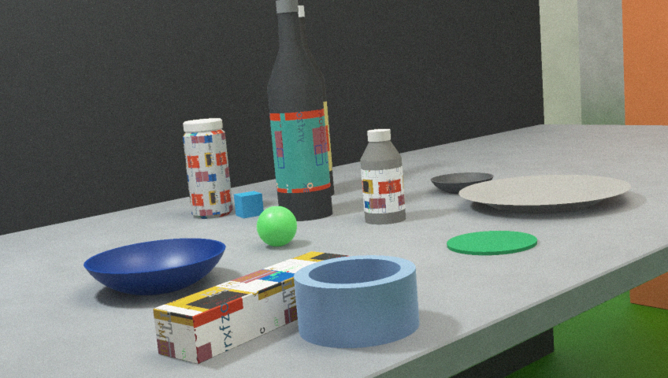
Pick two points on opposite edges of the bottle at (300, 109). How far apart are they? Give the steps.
Real span ≈ 7.5 cm
Opposite edges: (269, 112), (323, 107)
Span in the image = √((323 - 269)² + (112 - 107)²) = 54 px
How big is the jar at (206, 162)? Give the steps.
Real span ≈ 14.5 cm
Opposite edges: (202, 119), (213, 217)
Span in the image = √((213 - 202)² + (217 - 119)²) = 99 px
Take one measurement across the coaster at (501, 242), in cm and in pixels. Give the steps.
Real span ≈ 9.8 cm
Opposite edges: (447, 242), (536, 242)
Span in the image = 536 - 447 = 89 px
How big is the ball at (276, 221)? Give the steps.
Real span ≈ 4.7 cm
Opposite edges: (276, 206), (276, 246)
Span in the image = 246 - 206 = 40 px
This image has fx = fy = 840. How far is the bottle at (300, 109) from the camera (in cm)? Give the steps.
Depth = focal length · real span / span in the image = 840 · 7.5 / 54 = 116.7 cm
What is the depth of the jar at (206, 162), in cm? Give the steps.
Depth = focal length · real span / span in the image = 840 · 14.5 / 99 = 123.0 cm
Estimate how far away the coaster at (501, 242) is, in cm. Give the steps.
Depth = focal length · real span / span in the image = 840 · 9.8 / 89 = 92.5 cm
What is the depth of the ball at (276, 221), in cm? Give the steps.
Depth = focal length · real span / span in the image = 840 · 4.7 / 40 = 98.7 cm
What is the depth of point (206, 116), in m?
1.463
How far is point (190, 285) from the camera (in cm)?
86.8
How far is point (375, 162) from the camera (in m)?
1.074
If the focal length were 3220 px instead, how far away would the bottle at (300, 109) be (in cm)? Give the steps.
Depth = focal length · real span / span in the image = 3220 · 7.5 / 54 = 447.2 cm
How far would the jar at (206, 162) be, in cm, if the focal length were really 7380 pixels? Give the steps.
Depth = focal length · real span / span in the image = 7380 · 14.5 / 99 = 1080.9 cm
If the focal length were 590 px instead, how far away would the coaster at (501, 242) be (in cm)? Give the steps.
Depth = focal length · real span / span in the image = 590 · 9.8 / 89 = 65.0 cm
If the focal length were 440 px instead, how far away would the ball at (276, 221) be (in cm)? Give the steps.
Depth = focal length · real span / span in the image = 440 · 4.7 / 40 = 51.7 cm
